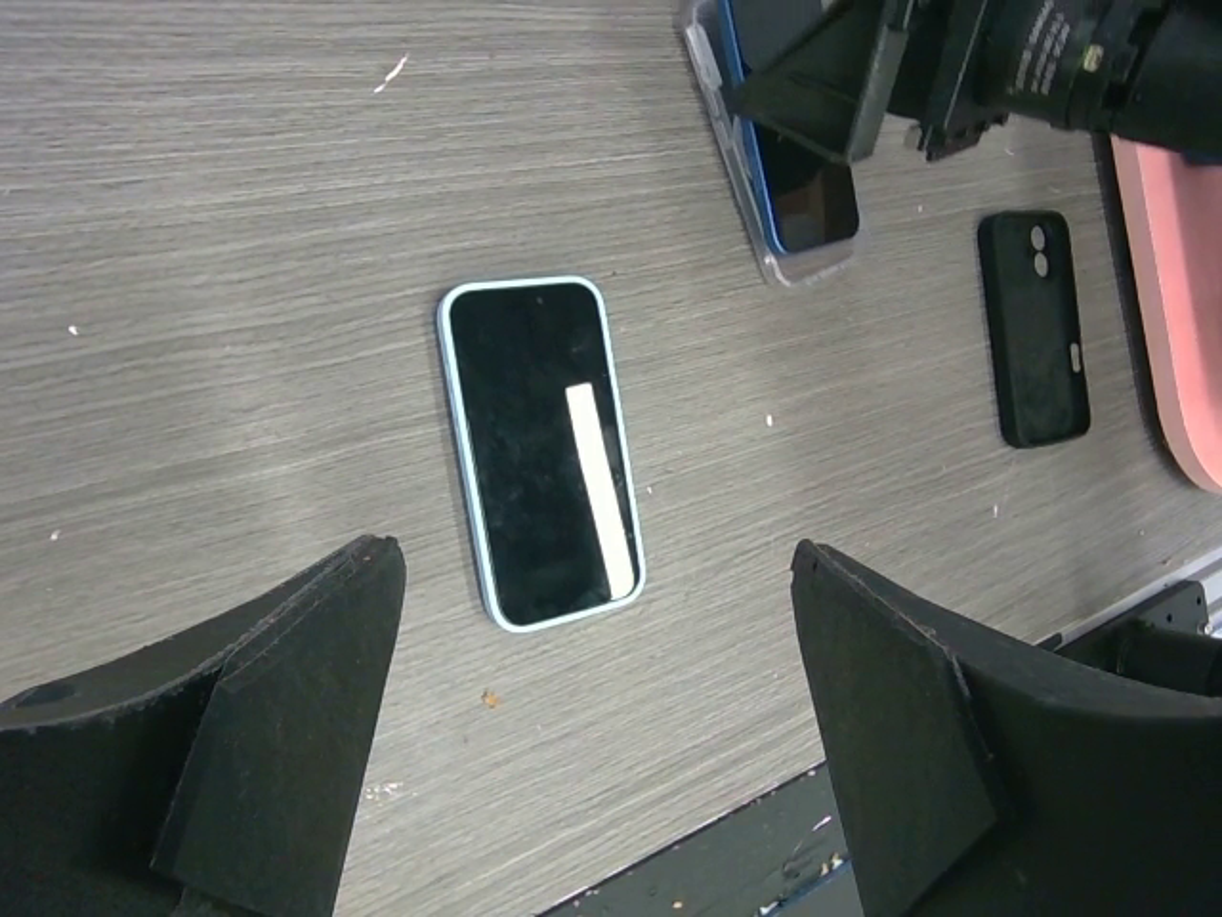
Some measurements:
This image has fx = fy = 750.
Longest side of the phone near (527, 362) — how long?
[A] 0.150 m [B] 0.072 m
A
teleop here, will the phone near (527, 362) fit between the pads at 0.06 m open?
[A] No [B] Yes
A
